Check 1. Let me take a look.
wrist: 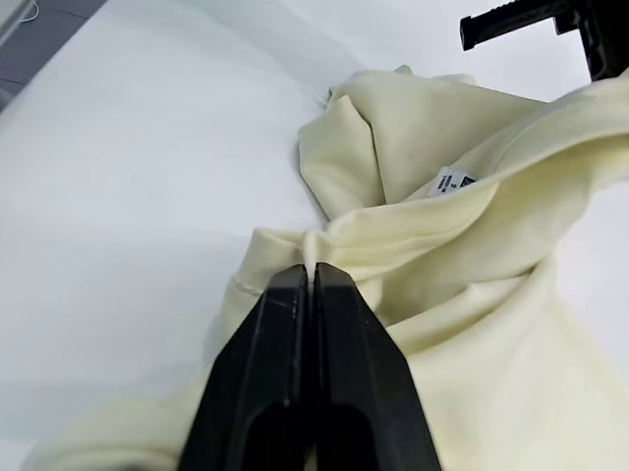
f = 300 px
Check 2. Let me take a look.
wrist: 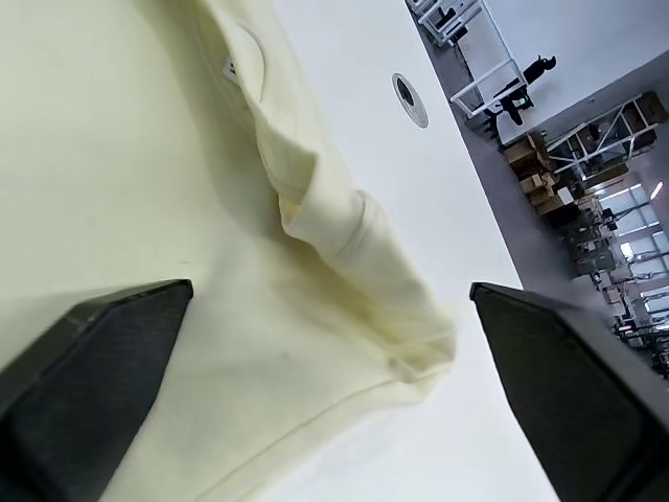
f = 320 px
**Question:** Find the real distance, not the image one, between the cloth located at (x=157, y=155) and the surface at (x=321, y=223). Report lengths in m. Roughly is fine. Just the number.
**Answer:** 0.06

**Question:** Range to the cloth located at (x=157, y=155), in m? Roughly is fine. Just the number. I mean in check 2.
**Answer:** 0.11

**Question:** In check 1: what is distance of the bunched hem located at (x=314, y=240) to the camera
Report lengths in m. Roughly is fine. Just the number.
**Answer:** 0.10

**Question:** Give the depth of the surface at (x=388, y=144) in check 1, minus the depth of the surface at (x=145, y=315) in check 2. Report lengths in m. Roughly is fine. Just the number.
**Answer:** 0.08

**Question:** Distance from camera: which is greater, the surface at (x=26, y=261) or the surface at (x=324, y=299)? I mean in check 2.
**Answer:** surface at (x=324, y=299)

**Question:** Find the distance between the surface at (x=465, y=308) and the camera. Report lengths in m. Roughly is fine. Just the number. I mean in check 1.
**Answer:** 0.10

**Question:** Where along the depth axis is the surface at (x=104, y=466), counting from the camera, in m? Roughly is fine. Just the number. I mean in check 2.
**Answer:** 0.06

